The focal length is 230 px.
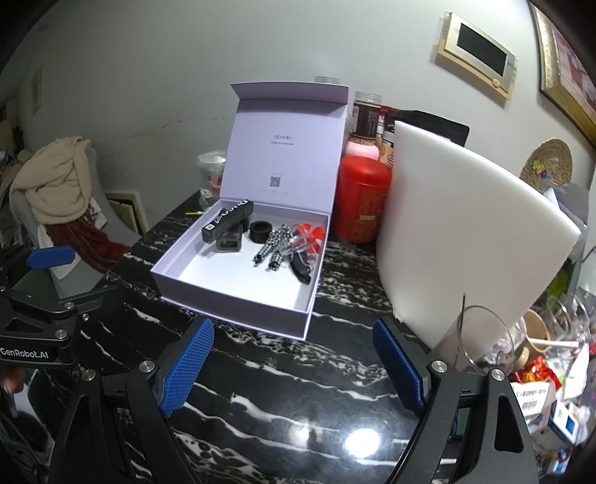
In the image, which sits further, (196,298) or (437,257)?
(196,298)

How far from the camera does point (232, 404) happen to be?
0.206m

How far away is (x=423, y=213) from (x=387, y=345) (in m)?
0.225

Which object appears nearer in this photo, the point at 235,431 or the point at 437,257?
the point at 235,431

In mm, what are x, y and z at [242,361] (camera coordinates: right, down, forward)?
(-62, 129, 250)

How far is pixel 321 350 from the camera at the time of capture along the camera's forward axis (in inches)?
10.56

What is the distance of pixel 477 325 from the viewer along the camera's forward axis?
0.183 metres

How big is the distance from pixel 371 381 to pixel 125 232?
1025 millimetres

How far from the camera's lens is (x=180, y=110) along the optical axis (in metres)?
0.561

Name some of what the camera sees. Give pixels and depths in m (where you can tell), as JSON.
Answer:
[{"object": "dark slim box", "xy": [227, 220], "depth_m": 0.371}, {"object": "open lavender box", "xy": [230, 312], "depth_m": 0.279}, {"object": "red canister", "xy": [364, 197], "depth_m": 0.373}, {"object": "black ring", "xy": [260, 231]}, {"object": "white board", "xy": [454, 230], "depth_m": 0.204}, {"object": "black clip", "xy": [299, 267], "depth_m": 0.355}]

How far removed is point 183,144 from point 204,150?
91 millimetres

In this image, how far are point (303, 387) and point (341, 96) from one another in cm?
46.0

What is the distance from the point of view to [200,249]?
0.397m

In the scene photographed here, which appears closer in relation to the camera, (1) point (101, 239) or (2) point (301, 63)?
(2) point (301, 63)

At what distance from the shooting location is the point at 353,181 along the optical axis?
36.7 centimetres

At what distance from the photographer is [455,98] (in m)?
0.364

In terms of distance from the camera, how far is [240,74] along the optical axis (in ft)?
1.542

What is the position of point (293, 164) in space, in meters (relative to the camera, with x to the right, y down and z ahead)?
(0.000, -0.165, 0.401)
